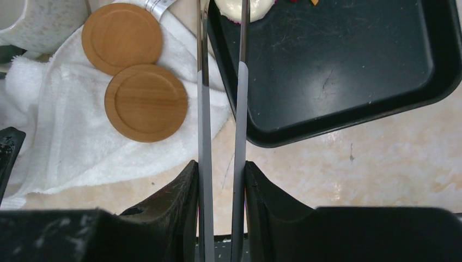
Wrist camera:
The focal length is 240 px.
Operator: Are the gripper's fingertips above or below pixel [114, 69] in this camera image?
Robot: below
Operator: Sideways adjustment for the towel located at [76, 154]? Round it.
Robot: 0.16 m left
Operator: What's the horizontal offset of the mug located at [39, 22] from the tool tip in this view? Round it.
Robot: 0.19 m left
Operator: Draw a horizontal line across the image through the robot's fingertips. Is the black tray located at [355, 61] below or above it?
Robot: above
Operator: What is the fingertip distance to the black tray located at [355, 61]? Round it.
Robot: 0.21 m
